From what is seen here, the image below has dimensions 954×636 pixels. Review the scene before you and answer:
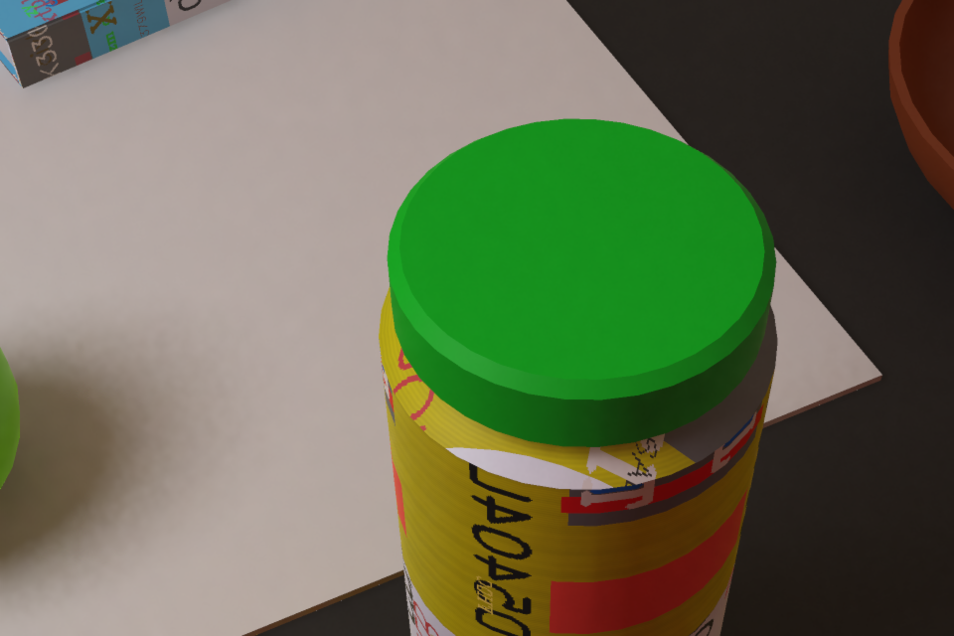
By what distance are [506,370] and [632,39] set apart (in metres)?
0.314

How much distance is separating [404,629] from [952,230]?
8.08 inches

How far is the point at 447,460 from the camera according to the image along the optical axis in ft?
0.733

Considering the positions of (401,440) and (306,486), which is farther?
(306,486)

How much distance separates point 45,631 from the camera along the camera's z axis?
13.82 inches

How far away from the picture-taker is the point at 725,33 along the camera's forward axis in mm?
500

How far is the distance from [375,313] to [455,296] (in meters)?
0.203

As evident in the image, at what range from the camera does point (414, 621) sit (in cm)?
28.4

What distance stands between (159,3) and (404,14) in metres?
0.083

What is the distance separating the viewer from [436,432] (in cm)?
22.2

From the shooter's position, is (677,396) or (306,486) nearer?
(677,396)

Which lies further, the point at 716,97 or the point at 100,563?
the point at 716,97

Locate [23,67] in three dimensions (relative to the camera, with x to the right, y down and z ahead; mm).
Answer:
(-148, -82, 480)

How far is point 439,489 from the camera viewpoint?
23.2 cm

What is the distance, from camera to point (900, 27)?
1.406 ft

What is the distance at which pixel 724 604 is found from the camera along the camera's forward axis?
280mm

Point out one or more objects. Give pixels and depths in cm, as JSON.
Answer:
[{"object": "jar", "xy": [575, 383], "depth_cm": 20.4}]

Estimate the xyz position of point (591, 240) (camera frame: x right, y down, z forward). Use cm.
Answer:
(1.7, -1.2, 22.2)
